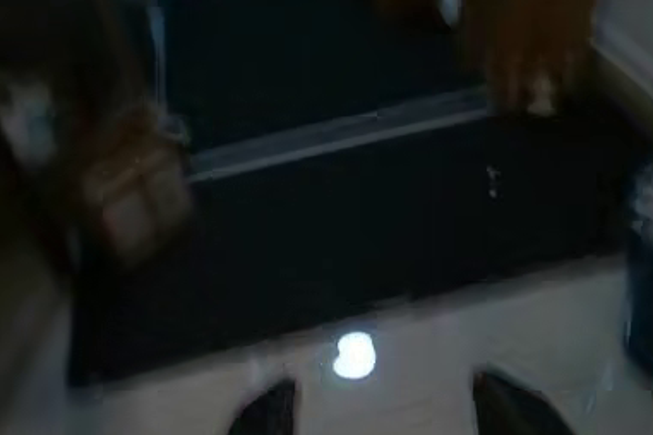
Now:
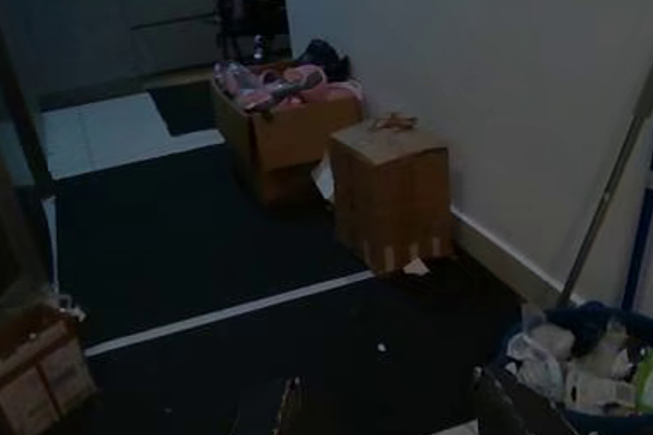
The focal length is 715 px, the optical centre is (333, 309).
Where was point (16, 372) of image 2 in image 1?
[121, 193]
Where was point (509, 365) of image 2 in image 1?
[635, 223]
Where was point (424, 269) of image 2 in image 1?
[550, 111]
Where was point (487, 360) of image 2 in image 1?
[609, 214]
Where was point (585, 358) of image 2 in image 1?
out of view
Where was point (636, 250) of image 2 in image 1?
out of view
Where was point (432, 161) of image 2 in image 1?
out of view
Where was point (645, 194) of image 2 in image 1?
out of view
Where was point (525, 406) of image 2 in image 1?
on the gripper
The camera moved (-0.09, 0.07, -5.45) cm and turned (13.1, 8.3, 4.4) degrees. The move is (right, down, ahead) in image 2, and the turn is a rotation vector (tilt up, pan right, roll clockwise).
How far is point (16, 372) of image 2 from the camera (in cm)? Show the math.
Same point in image 1: (121, 193)
Lens distortion: small
With the camera's turn undone = (121, 193) rotated by (-13.1, -8.3, -4.4) degrees = (2, 377)
Disparity in x = 2 - 16 = -14 px
Pixels from centre = 2 - 333 = -331 px
Depth = (focal length * move right - pixels from centre * move ahead) / disparity = (715 * (-0.09) - (-331) * (-5.45)) / (-14) = (-64.35 - 1803.95) / (-14) = -1868.3 / (-14) = 133.4 cm
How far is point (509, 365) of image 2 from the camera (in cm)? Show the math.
Same point in image 1: (635, 223)
Lens distortion: small
With the camera's turn undone = (635, 223) rotated by (-13.1, -8.3, -4.4) degrees = (517, 370)
Disparity in x = 517 - 509 = 8 px, too small to triangulate
Estimated depth: about 105.3 cm
